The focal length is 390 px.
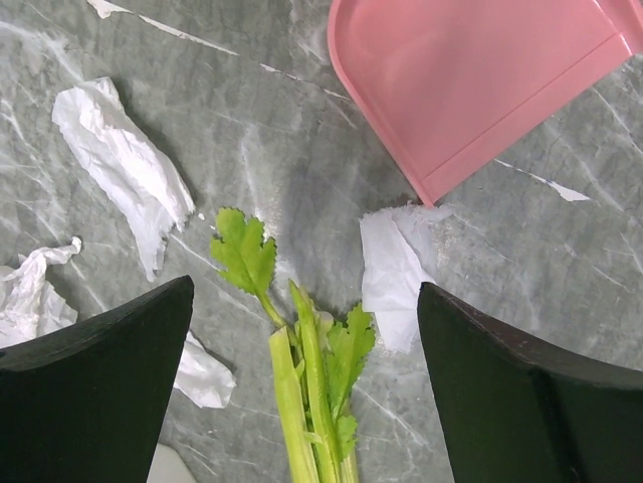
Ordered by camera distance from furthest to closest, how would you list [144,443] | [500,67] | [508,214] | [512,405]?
[508,214] > [500,67] > [144,443] > [512,405]

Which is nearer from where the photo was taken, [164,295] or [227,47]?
[164,295]

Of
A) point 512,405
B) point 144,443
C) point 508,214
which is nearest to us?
point 512,405

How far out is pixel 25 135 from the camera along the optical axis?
0.832ft

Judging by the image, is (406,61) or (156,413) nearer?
(156,413)

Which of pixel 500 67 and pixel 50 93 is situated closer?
pixel 500 67

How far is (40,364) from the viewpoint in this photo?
0.233 feet

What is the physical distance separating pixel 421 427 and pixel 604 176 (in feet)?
0.66

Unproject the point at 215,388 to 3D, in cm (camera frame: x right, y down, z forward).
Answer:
(-7.0, 9.7, 26.3)

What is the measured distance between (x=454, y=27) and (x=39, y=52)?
0.820 ft

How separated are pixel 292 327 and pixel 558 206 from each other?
7.24 inches

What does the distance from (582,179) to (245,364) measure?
248 mm

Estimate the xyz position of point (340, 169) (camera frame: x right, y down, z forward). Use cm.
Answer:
(1.2, -4.6, 24.2)

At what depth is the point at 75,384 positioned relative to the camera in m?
0.08

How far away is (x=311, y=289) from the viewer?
26.2cm

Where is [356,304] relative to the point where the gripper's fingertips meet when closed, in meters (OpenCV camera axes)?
(0.030, 0.022, 0.112)

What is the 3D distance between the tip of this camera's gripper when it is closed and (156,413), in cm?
6.3

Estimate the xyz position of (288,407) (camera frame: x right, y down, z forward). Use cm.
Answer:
(-2.0, 10.4, 25.0)

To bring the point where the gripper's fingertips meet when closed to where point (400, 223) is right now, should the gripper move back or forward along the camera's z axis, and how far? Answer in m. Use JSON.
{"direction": "forward", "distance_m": 0.083}

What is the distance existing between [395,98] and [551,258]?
139mm

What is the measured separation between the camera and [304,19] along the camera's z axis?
22.5 centimetres

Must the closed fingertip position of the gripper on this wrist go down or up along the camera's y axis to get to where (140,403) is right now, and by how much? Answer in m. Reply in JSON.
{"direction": "down", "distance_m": 0.026}

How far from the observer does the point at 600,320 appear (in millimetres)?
251

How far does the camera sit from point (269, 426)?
0.29 m

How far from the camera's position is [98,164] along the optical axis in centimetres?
24.2

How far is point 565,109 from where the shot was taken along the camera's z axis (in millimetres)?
224

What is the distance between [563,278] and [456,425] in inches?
7.28
